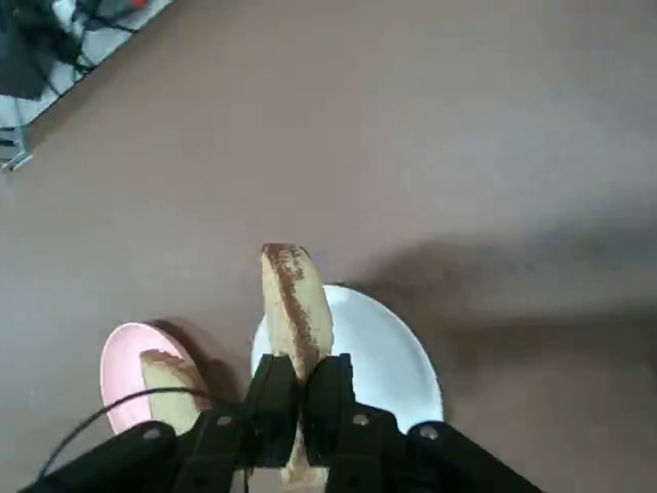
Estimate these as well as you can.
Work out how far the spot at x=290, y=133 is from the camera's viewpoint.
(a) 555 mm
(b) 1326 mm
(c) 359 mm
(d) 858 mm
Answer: c
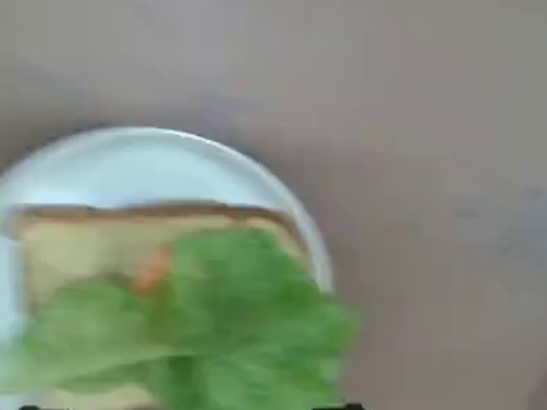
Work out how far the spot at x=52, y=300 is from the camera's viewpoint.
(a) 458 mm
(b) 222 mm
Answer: b
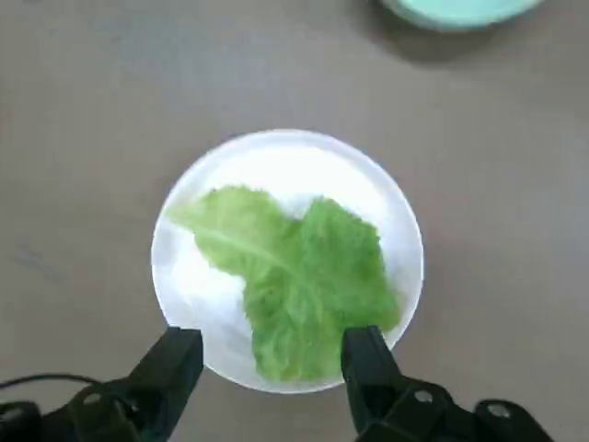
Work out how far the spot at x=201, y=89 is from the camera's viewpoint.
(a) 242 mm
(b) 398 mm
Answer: a
